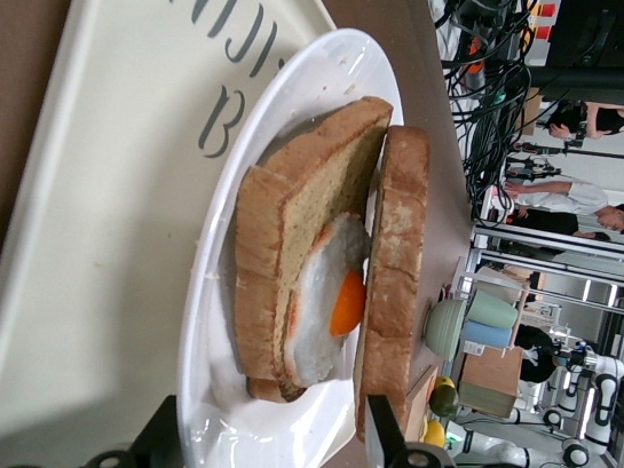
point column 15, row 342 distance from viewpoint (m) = 0.109
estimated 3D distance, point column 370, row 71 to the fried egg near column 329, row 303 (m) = 0.111
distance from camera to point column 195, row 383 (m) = 0.131
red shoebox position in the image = not found
